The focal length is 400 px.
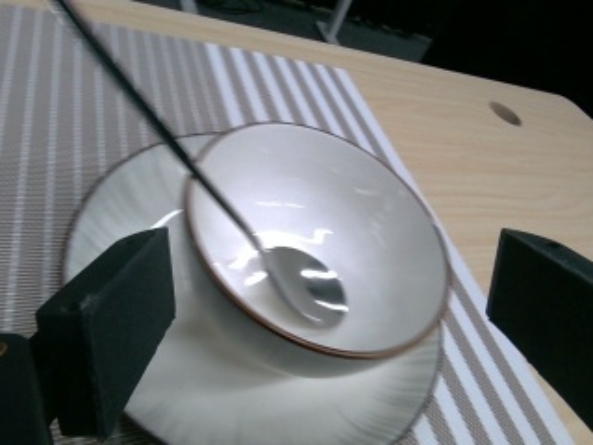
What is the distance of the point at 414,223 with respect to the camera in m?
0.193

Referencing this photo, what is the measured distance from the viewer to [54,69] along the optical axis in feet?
0.887

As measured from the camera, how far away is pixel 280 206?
198 mm

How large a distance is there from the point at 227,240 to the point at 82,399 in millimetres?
117

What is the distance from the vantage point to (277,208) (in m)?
0.198

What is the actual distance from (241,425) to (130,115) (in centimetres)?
20.7

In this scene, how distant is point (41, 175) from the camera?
0.215 meters

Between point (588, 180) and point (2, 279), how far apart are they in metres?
0.583

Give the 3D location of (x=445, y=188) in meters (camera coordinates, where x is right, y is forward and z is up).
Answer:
(0.132, 0.355, 0.030)

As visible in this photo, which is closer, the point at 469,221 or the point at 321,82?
the point at 469,221

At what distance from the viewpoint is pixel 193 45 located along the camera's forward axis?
0.353 m

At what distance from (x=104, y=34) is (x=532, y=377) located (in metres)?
0.395

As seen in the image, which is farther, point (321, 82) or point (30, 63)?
point (321, 82)

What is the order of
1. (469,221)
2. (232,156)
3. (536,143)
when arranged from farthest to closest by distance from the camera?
(536,143) → (469,221) → (232,156)

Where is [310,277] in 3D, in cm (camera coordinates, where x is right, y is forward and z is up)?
(0.7, 19.1, -2.6)

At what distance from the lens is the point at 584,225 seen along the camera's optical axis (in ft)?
1.346

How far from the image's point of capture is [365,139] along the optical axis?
35.7cm

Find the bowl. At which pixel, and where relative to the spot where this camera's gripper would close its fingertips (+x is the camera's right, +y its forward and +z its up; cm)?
[340, 206], offset (1.2, 9.1, 1.5)
